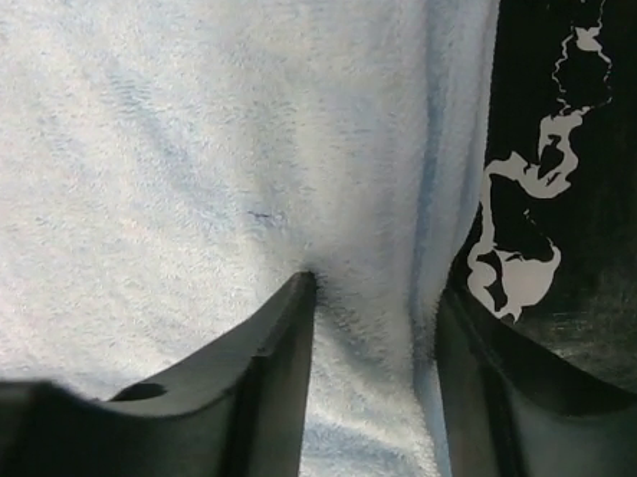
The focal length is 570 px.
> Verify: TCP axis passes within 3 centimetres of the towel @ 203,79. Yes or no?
no
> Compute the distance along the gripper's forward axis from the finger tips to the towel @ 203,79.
about 2.4 centimetres
